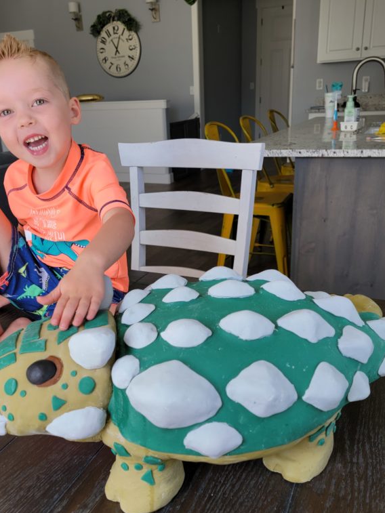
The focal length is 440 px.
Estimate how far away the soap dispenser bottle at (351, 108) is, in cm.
224.8
